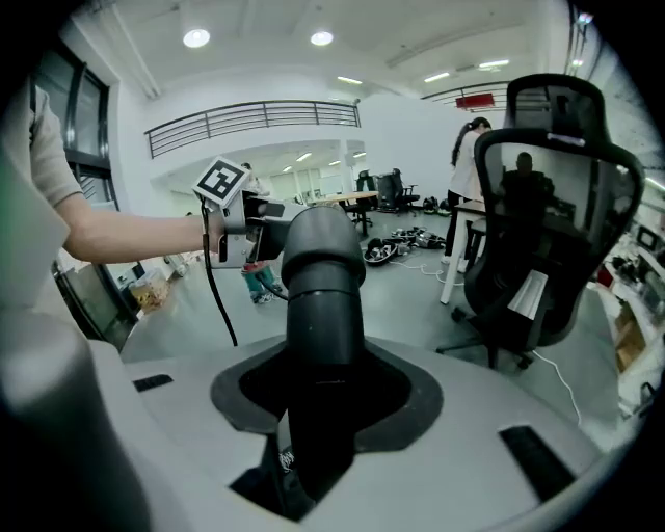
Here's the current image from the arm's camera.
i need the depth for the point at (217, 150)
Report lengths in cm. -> Approximately 291.2 cm.
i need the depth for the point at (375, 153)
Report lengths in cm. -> Approximately 439.2 cm.
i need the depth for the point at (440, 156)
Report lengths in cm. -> Approximately 291.2 cm.
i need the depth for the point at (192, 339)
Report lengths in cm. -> Approximately 118.5 cm.
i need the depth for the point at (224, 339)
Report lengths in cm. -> Approximately 117.8 cm.
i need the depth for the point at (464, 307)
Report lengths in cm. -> Approximately 100.1 cm.
